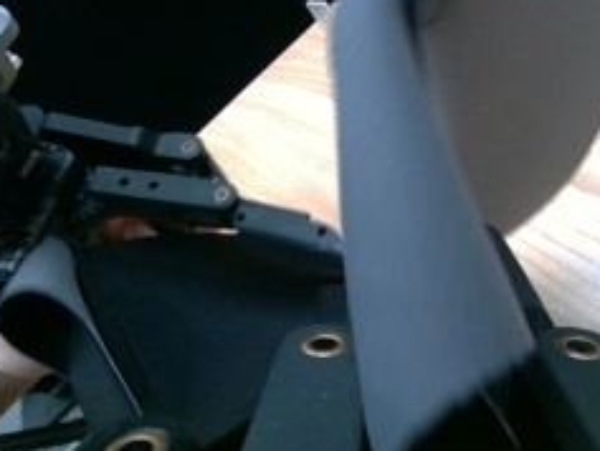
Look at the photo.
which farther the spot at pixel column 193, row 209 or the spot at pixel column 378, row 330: The spot at pixel column 193, row 209.
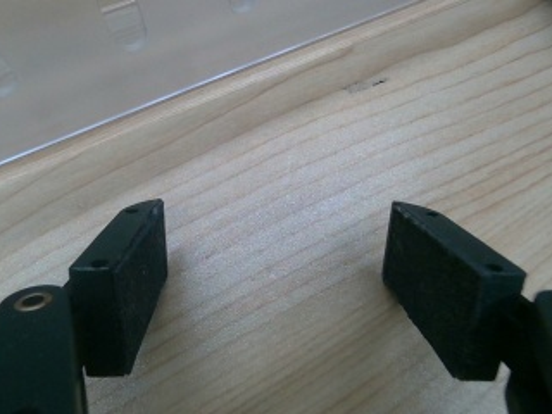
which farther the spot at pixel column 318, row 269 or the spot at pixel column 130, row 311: The spot at pixel column 318, row 269.
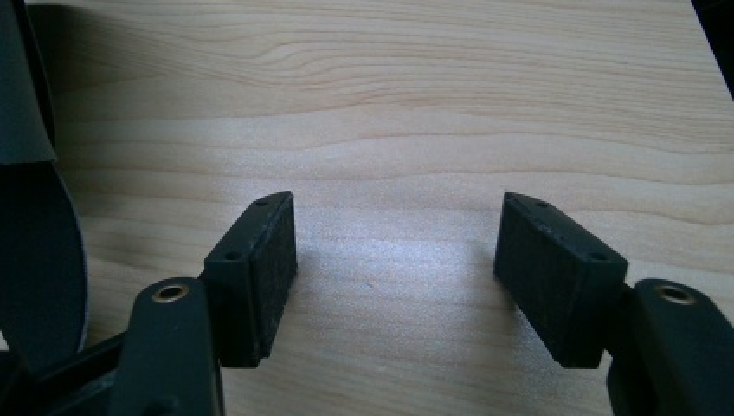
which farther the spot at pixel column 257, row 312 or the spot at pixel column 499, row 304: The spot at pixel column 499, row 304.
